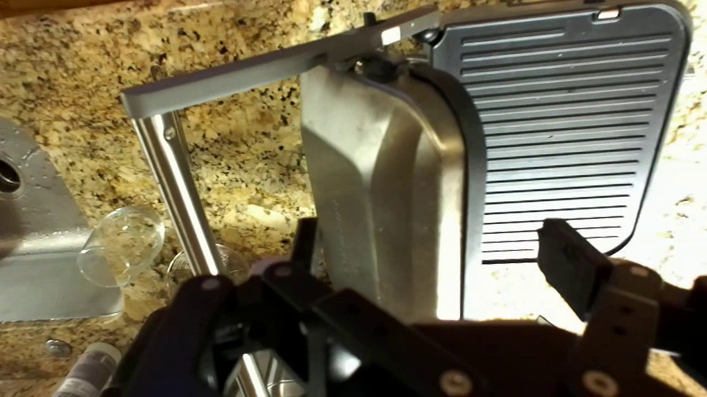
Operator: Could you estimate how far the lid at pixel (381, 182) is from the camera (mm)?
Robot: 250 mm
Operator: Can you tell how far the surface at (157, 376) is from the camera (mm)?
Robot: 78 mm
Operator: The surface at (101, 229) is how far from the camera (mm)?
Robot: 573 mm
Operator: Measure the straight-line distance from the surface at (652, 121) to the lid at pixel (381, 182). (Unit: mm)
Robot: 330 mm
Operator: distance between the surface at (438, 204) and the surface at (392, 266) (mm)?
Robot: 71 mm
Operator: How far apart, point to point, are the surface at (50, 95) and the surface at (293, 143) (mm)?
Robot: 311 mm
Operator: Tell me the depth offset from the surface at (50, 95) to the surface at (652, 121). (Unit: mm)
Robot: -107 mm
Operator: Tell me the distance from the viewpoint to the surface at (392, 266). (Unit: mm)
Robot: 280 mm
